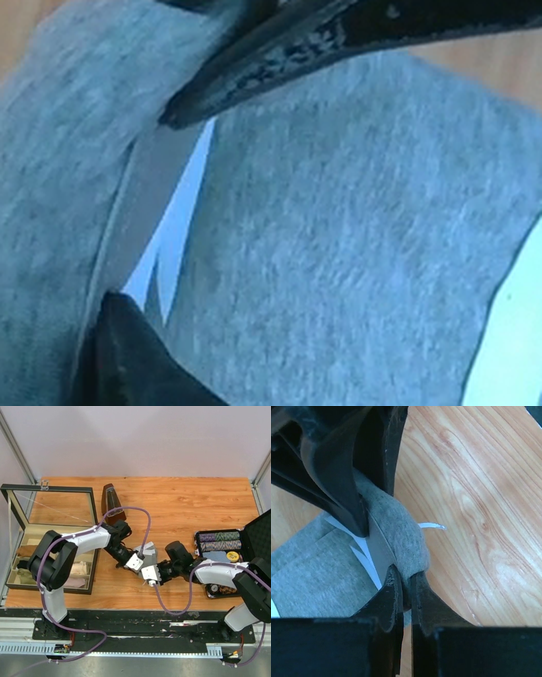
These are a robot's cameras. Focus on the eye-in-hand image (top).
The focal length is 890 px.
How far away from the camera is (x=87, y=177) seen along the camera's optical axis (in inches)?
4.58

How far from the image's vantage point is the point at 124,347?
111 mm

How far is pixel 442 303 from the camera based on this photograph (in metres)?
0.195

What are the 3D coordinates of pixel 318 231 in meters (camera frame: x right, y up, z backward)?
(0.008, -0.006, -0.178)

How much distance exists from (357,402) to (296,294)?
27mm

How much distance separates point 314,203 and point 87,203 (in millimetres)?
69

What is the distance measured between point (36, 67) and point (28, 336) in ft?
0.118

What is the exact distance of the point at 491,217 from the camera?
201 millimetres

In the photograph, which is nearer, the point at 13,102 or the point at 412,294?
the point at 13,102

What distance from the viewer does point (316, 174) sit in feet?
0.584

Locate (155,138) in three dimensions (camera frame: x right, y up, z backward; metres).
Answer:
(-0.017, 0.009, -0.126)

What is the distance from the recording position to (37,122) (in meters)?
0.113

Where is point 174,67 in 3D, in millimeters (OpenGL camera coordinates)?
(-13, 18, -119)

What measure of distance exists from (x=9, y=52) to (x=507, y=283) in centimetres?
11.7

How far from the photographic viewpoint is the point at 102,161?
11.7cm

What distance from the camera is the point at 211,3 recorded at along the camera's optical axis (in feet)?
0.378

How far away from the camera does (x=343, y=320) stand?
0.181 m

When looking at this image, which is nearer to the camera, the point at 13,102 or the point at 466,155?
the point at 13,102

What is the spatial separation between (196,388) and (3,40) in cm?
7.9
